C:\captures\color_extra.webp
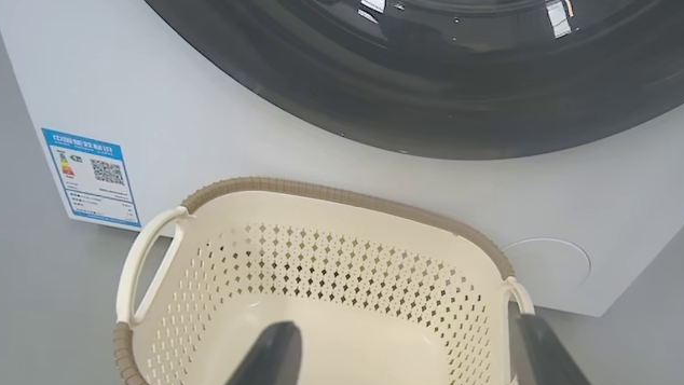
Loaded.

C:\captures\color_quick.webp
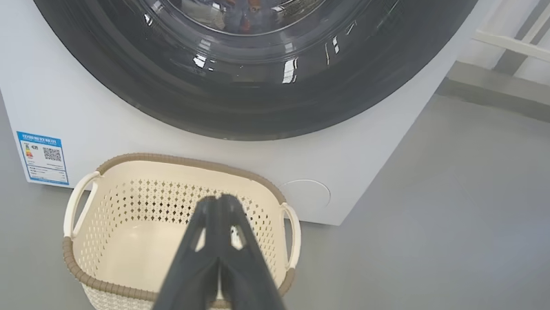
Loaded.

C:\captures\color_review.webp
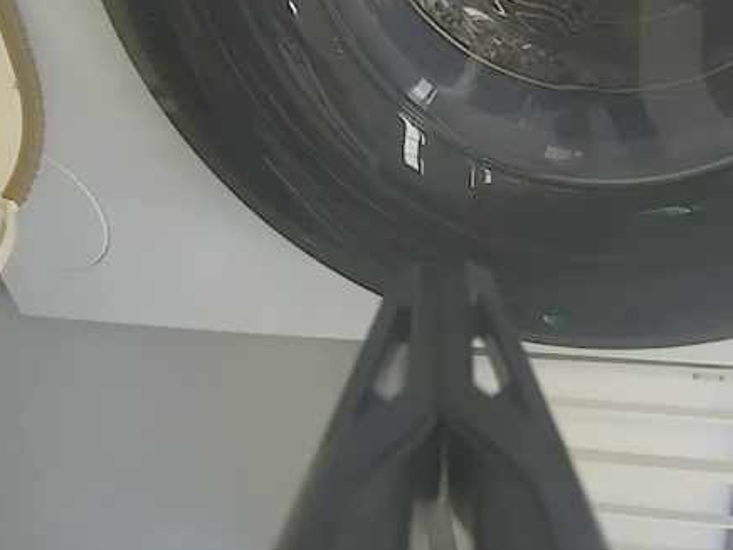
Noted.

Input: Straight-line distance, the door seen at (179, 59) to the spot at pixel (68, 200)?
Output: 17 centimeters
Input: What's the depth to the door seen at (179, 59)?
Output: 38 centimeters
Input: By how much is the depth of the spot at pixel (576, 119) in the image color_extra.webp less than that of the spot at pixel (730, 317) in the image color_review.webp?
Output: 8 centimeters
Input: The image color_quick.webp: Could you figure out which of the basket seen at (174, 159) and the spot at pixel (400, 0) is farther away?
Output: The basket seen at (174, 159)
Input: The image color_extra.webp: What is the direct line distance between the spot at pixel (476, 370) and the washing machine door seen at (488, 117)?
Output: 21 centimeters
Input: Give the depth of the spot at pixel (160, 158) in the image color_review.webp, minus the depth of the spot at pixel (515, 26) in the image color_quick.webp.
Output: -80 centimeters
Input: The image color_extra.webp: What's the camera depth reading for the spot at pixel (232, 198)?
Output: 44 centimeters
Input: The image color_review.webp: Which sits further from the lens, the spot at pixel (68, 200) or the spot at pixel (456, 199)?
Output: The spot at pixel (68, 200)
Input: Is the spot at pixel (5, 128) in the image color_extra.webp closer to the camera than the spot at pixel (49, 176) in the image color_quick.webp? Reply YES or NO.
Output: NO
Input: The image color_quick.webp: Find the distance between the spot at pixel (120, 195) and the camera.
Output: 47 centimeters
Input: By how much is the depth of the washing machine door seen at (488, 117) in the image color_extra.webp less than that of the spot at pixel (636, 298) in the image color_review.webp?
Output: 9 centimeters
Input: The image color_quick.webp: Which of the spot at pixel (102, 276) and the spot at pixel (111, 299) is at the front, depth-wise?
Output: The spot at pixel (111, 299)
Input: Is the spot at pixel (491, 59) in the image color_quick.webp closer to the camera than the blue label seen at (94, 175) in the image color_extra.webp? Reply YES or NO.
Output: NO
